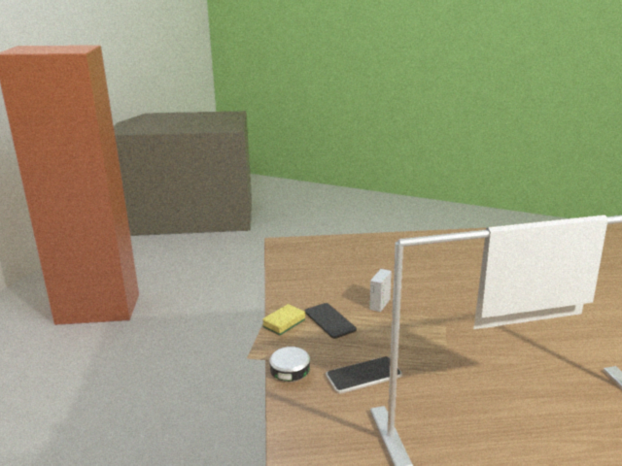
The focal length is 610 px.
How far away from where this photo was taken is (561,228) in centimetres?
100.3

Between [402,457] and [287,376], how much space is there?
1.020ft

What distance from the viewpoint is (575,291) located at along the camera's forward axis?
1.061 m

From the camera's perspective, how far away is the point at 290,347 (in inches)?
52.90

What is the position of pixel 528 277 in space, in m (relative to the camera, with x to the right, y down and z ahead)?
(0.371, 0.076, 1.028)

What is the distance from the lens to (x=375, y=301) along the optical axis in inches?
60.01

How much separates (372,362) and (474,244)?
0.709 metres

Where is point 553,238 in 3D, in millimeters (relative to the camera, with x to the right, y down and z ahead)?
(407, 9, 1007)

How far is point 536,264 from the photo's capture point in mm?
1021

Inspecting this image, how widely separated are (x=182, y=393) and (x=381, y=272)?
151.2 centimetres

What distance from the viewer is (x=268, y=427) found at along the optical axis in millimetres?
1168

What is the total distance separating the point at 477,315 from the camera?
3.501 feet

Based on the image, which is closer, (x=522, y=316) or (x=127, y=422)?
(x=522, y=316)

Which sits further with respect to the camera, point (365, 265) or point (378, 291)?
point (365, 265)

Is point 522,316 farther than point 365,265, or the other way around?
point 365,265

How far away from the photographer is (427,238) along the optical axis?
963 mm

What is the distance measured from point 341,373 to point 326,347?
0.371 ft
